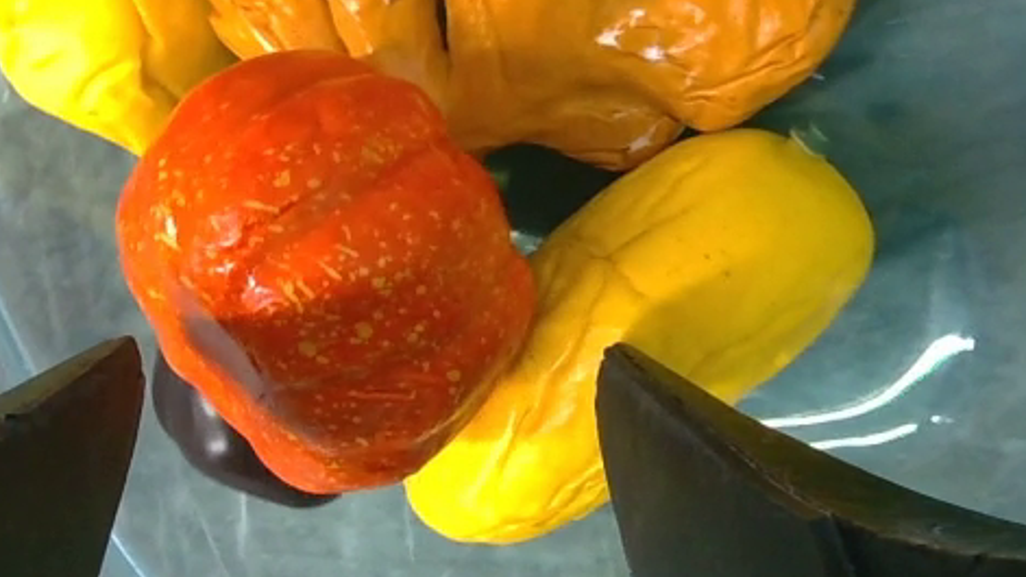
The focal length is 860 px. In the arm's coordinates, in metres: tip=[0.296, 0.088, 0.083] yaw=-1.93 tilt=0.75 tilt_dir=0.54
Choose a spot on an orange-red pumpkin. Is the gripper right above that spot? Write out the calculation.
Orange-red pumpkin: pixel (325, 271)
Going straight down, the gripper lands at: (363, 361)
Gap right in the picture ≈ 0.012 m (measured in the arm's xy plane; from this camera angle, the point appears left of the landing spot)
Gap up in the picture ≈ 0.029 m
Picture right, in the arm's axes = (cos(yaw), sin(yaw)) = (cos(-1.93), sin(-1.93)) = (-0.352, -0.936)
Picture up, in the arm's axes = (-sin(yaw), cos(yaw)) = (0.936, -0.352)
Move = gap right * picture right + gap up * picture up = 0.012 * (-0.352, -0.936) + 0.029 * (0.936, -0.352) = (0.023, -0.021) m
Target = tip + move = (0.296, 0.088) + (0.023, -0.021) = (0.319, 0.067) m
Distance to move = sqrt(0.023^2 + (-0.021)^2) = 0.031 m
Lined up (within 0.02 m)? 0.031 >= 0.02, so no
